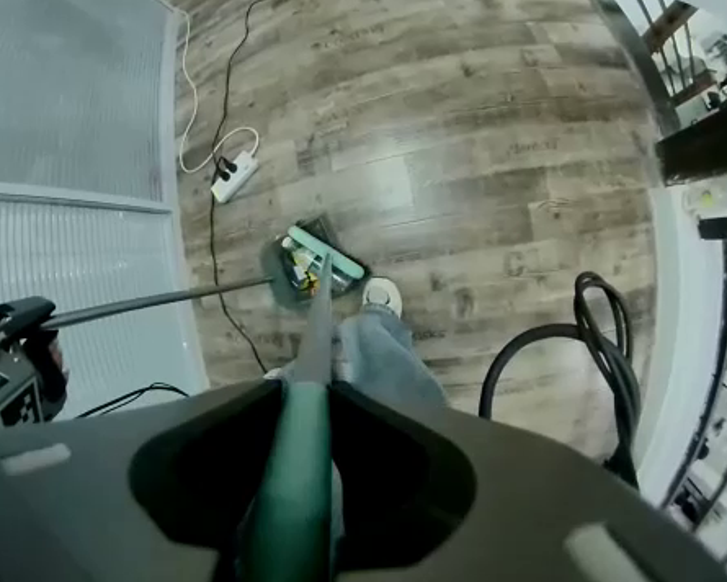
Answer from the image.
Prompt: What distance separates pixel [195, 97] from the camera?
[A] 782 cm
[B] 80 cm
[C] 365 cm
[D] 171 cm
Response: [B]

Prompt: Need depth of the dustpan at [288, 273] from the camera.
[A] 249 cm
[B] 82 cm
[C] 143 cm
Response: [B]

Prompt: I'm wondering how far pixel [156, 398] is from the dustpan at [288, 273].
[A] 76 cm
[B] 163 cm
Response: [A]

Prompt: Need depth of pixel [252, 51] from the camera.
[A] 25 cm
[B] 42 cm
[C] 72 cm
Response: [C]

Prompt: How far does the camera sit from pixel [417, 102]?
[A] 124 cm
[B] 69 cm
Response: [B]

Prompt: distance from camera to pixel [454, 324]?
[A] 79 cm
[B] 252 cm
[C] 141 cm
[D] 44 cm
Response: [A]

